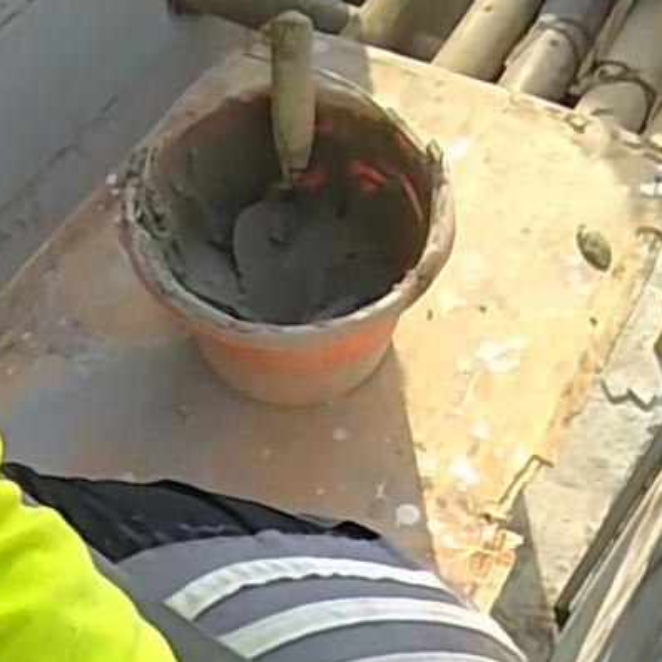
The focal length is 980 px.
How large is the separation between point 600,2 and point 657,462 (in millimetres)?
1076

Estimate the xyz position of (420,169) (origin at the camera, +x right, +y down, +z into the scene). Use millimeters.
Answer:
(66, -120, 732)

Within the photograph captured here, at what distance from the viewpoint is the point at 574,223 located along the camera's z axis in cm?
88.9

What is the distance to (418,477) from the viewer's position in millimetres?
751

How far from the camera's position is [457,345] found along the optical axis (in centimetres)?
82.8

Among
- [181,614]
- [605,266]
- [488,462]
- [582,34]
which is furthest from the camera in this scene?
[582,34]

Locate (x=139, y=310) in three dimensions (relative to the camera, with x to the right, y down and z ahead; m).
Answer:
(-0.171, -0.019, 0.861)

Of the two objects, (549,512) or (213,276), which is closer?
(213,276)

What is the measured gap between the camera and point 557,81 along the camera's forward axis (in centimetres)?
108.1

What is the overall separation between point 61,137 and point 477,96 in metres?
0.489

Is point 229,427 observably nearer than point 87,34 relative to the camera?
Yes

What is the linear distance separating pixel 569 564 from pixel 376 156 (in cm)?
216.8

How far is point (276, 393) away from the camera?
80.5 cm

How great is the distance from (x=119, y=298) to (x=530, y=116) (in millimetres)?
443

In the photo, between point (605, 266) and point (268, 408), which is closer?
point (268, 408)

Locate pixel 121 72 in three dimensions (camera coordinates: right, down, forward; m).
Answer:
(-0.270, -0.333, 1.247)

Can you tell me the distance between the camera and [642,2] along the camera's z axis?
1114 mm

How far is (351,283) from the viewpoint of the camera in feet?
2.707

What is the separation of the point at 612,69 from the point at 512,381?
413 millimetres

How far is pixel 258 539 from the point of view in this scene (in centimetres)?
37.1

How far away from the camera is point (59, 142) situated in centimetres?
114.9

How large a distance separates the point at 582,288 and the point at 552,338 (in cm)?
6.4

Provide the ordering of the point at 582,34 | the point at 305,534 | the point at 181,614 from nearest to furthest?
the point at 181,614, the point at 305,534, the point at 582,34
